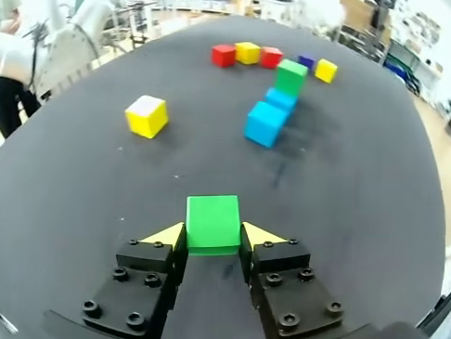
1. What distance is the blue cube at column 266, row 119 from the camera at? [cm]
17.8 cm
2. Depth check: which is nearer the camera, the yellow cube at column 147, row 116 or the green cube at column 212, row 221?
the green cube
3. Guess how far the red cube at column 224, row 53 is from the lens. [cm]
28.0 cm
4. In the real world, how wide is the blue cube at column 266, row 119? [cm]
3.3 cm
